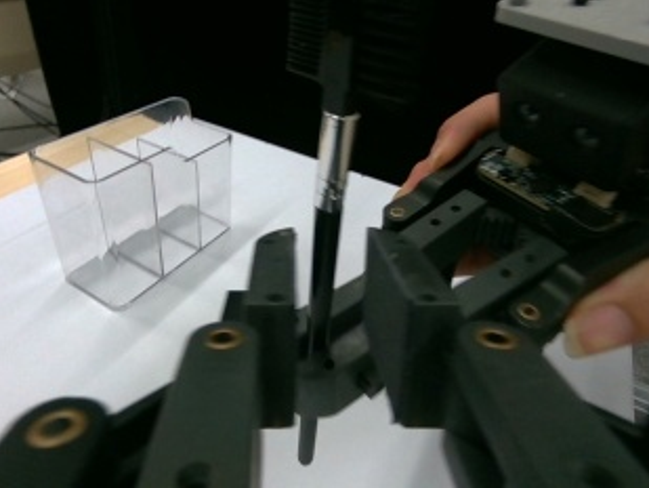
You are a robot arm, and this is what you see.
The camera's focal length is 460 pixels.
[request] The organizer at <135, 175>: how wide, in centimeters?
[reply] 13.0 cm.
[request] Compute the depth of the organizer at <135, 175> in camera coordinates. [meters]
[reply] 0.269 m.
